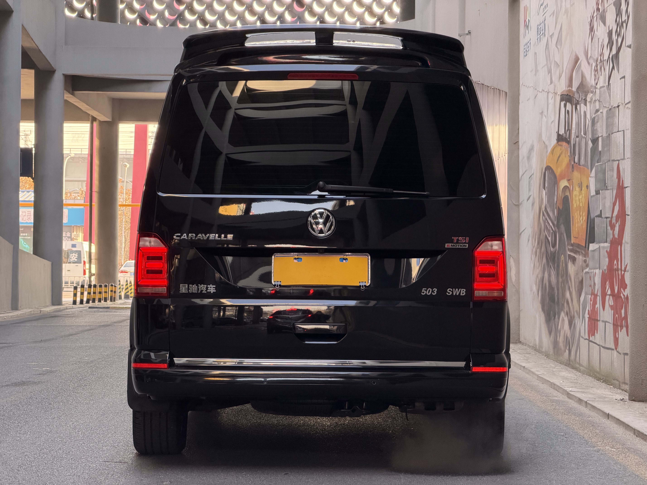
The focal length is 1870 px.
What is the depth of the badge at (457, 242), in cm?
870.0
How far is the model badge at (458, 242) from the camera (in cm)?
870.0
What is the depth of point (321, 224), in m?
8.70
